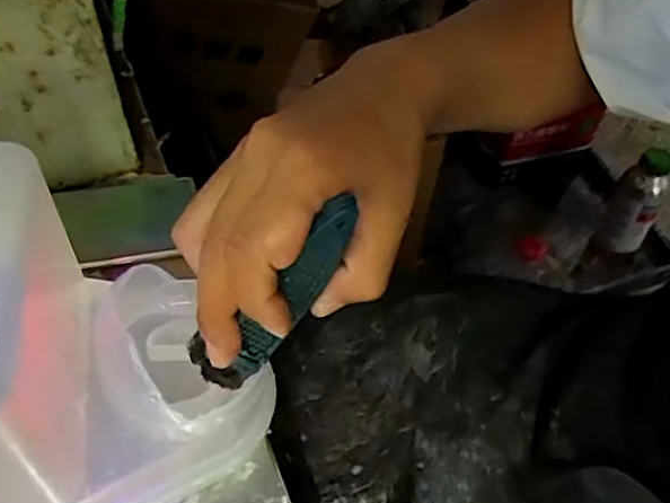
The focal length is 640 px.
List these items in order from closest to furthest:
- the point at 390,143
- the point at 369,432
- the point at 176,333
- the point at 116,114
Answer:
the point at 390,143 → the point at 176,333 → the point at 116,114 → the point at 369,432

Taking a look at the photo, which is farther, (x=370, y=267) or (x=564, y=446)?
(x=564, y=446)

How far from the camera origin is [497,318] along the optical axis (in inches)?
19.57

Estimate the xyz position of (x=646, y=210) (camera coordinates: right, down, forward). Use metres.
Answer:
(0.565, -0.075, 1.142)

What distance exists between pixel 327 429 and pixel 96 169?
10.36 inches

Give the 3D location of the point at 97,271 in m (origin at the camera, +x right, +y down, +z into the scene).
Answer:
(-0.158, 0.013, 0.431)

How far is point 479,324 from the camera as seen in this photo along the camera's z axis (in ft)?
1.608

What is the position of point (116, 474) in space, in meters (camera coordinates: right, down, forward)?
(-0.105, 0.107, 0.314)

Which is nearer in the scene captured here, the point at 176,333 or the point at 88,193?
the point at 176,333

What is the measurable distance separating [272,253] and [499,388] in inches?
10.79

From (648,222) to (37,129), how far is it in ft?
3.500

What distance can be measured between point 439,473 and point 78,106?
1.106 feet

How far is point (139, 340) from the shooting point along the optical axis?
37.5 cm

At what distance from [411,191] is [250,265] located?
85 mm

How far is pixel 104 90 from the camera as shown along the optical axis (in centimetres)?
43.1

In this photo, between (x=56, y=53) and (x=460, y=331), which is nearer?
(x=56, y=53)

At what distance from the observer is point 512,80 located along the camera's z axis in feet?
1.239

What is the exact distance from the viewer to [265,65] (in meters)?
0.881

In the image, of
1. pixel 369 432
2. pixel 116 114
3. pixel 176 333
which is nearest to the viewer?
pixel 176 333

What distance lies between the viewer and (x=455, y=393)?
17.94 inches

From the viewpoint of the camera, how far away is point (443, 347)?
47.5 cm

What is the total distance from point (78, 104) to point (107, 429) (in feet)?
0.729

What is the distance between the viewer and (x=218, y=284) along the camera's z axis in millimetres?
279
